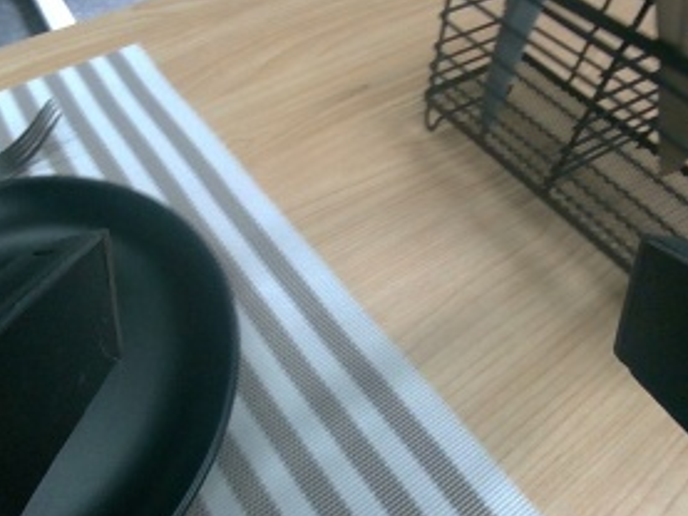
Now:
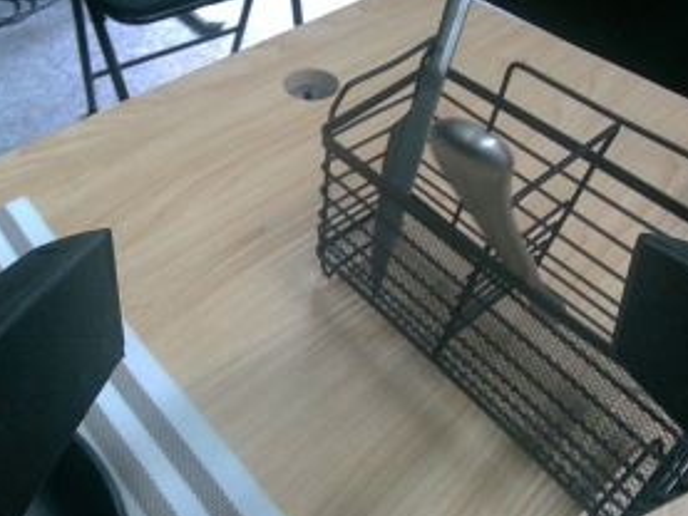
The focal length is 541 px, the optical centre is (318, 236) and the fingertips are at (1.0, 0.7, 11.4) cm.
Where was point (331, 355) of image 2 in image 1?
[431, 197]
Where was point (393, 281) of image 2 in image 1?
[503, 126]
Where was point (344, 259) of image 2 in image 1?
[452, 107]
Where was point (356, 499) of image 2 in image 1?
[450, 320]
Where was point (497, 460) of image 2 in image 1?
[600, 304]
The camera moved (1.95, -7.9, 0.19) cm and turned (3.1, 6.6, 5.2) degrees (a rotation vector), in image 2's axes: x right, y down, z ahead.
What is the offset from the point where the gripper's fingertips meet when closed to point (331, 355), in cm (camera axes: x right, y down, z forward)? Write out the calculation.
Match in image 1: (431, 197)
Lens distortion: small
With the camera's turn undone = (431, 197) rotated by (-3.1, -6.6, -5.2) degrees = (364, 220)
Parallax in y = 220 − 355 = -135 px
Pixels from centre = 220 − 236 = -16 px
Depth = (focal length × move down − pixels from centre × move ahead) / parallax = (541 × (-7.9) − (-16) × 0.19) / (-135) = (-4273.9 − (-3.04)) / (-135) = -4270.86 / (-135) = 31.6 cm
Right of the camera = (x − centre x) × depth / focal length = (331 − 318) × 31.6 / 541 = 0.8 cm
Down from the camera = (y − centre y) × depth / focal length = (355 − 236) × 31.6 / 541 = 7.0 cm
From the fingertips = (right, down, depth) − fingertips = (0.8, 7.0, 31.6) − (1.0, 0.7, 11.4) = (-0.2, 6.3, 20.2) cm
Between the fingers? no
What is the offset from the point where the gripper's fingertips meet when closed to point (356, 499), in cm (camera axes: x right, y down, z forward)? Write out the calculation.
Match in image 1: (450, 320)
Lens distortion: small
With the camera's turn undone = (450, 320) rotated by (-3.1, -6.6, -5.2) degrees = (395, 339)
Parallax in y = 339 − 499 = -160 px
Pixels from centre = 339 − 236 = 103 px
Depth = (focal length × move down − pixels from centre × move ahead) / parallax = (541 × (-7.9) − 103 × 0.19) / (-160) = (-4273.9 − 19.57) / (-160) = -4293.47 / (-160) = 26.8 cm
Right of the camera ≈ 1.9 cm
Down from the camera ≈ 13.2 cm
From the fingertips = (right, down, depth) − fingertips = (1.9, 13.2, 26.8) − (1.0, 0.7, 11.4) = (0.9, 12.5, 15.4) cm
Between the fingers? no
